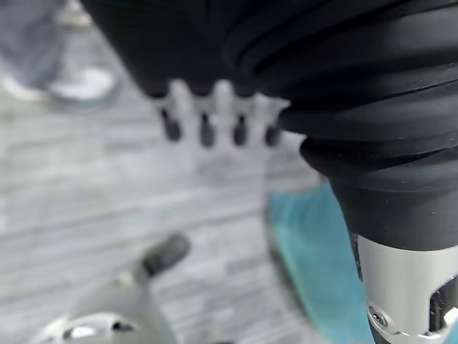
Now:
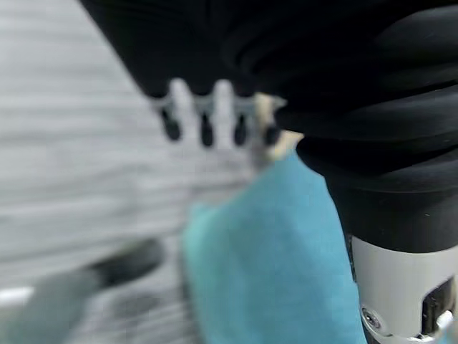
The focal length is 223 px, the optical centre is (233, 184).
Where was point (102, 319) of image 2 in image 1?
[220, 275]
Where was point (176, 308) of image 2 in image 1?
[267, 267]
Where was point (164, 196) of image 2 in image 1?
[246, 185]
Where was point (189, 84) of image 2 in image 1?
on the gripper
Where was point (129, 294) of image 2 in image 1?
[234, 258]
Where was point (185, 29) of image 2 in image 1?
on the gripper
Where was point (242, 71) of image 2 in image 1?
on the gripper
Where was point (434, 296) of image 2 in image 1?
on the gripper
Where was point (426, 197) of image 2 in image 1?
on the gripper
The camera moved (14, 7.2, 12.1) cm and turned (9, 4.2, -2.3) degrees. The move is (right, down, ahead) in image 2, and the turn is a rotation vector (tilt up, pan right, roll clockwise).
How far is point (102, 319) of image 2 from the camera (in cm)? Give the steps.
In image 1: (220, 275)
Lens distortion: small
Corrected for the turn = (220, 275) rotated by (-9, -4.2, 2.3) degrees = (197, 319)
Parallax in x = 197 − 102 = 95 px
Pixels from centre = 197 − 233 = -36 px
Depth = (focal length × move right − pixels from centre × move ahead) / parallax = (223 × 14 − (-36) × 12.1) / 95 = (3122 − (-435.6)) / 95 = 3557.6 / 95 = 37.4 cm
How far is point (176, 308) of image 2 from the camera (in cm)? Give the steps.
In image 1: (267, 267)
Lens distortion: small
Corrected for the turn = (267, 267) rotated by (-9, -4.2, 2.3) degrees = (248, 310)
Parallax in x = 248 − 176 = 72 px
Pixels from centre = 248 − 233 = 15 px
Depth = (focal length × move right − pixels from centre × move ahead) / parallax = (223 × 14 − 15 × 12.1) / 72 = (3122 − 181.5) / 72 = 2940.5 / 72 = 40.8 cm
